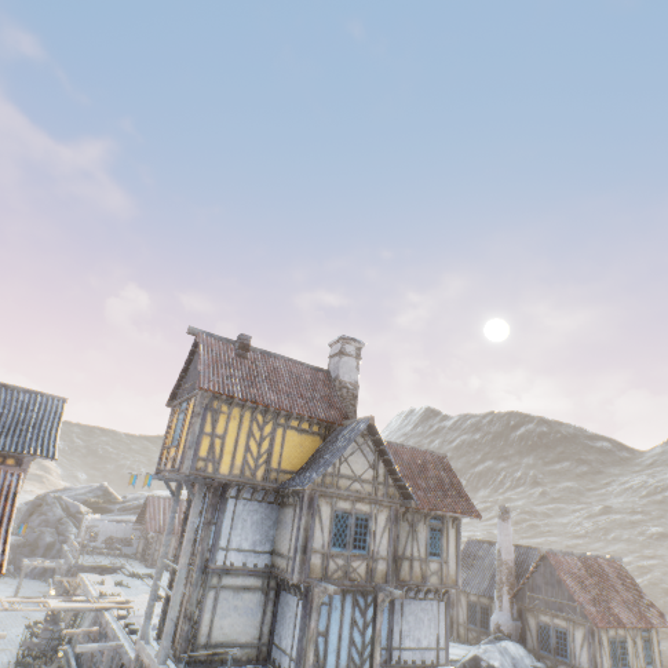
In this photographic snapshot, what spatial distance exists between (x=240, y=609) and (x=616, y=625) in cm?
1866

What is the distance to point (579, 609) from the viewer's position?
22.0 m

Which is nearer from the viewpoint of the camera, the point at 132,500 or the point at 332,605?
the point at 332,605

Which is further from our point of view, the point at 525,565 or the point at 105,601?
the point at 525,565

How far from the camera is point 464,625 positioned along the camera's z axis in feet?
90.0

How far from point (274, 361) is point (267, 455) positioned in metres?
4.80

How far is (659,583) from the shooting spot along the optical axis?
53.6 meters

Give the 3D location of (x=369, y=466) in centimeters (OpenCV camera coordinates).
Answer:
(138, 535, 1751)

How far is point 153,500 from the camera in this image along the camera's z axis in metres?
43.3

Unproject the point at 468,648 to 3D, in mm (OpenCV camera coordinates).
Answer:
(7466, 17632, 24583)

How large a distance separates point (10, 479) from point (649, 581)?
222 ft

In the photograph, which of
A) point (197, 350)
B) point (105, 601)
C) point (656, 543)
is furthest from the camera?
point (656, 543)

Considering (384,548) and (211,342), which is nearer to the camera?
(384,548)

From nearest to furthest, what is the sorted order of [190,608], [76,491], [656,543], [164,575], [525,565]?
[190,608]
[525,565]
[164,575]
[76,491]
[656,543]

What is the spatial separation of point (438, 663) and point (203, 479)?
12.6 meters

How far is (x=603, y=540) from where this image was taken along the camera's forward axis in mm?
70285

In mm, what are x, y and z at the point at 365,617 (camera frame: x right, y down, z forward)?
(1104, 10312, 15807)

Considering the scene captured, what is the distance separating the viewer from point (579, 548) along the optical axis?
69.0 m

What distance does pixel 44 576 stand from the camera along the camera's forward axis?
44.1m

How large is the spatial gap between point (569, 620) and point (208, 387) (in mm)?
21504

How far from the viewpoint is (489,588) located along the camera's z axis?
2684 centimetres

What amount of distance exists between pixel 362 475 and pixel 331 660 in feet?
20.1

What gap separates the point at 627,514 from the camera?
7875 centimetres
